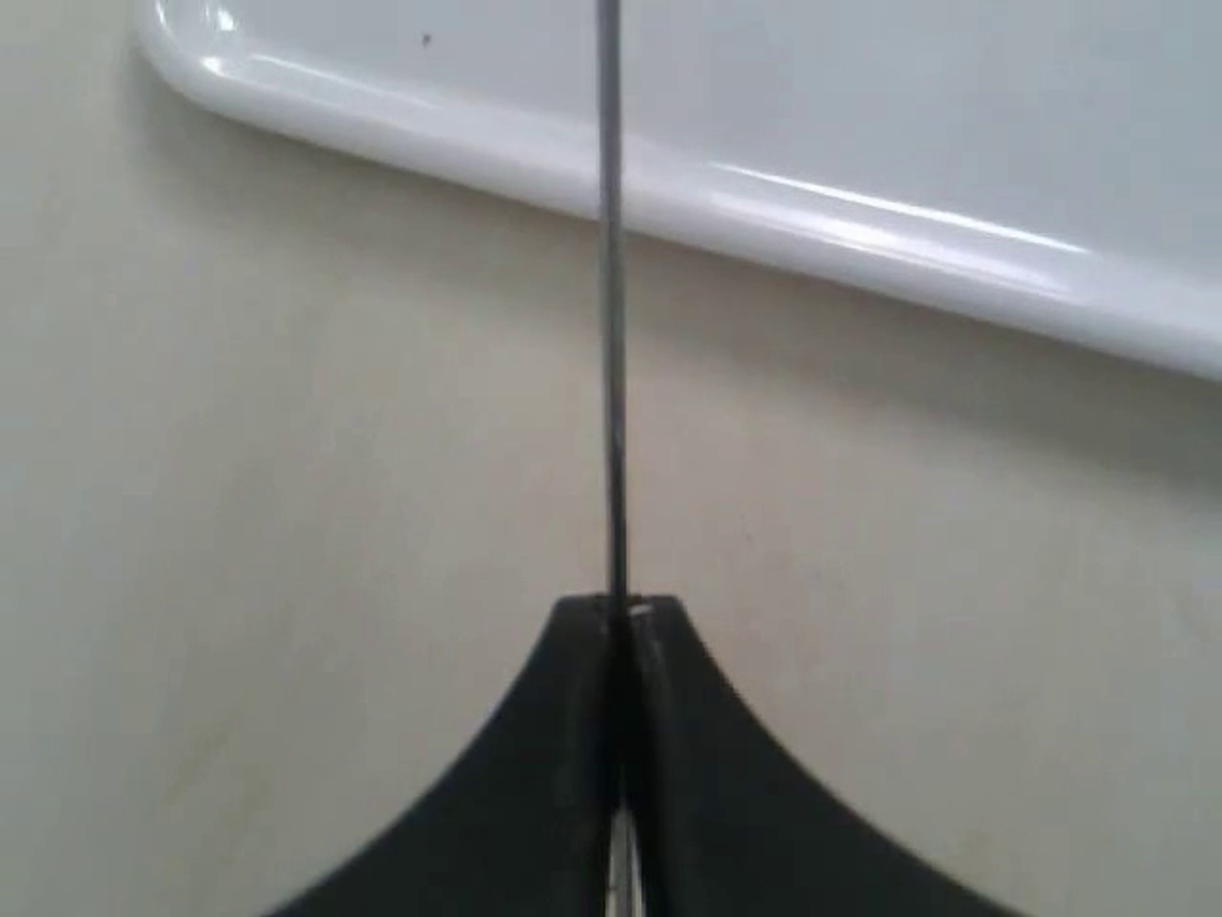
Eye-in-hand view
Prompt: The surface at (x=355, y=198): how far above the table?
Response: 0.0 centimetres

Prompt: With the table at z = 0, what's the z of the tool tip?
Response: 4.7 centimetres

